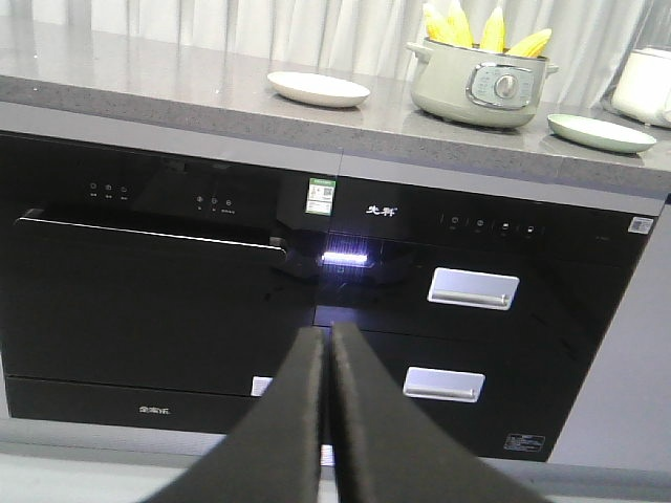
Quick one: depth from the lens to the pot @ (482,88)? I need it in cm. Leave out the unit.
90.7
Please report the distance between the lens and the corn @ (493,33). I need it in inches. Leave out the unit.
41.4
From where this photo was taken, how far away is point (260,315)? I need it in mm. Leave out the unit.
992
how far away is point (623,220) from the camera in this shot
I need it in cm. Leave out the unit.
94.3
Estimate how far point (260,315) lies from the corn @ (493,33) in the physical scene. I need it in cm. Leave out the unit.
72.7
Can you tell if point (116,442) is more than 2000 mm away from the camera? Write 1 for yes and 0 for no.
0
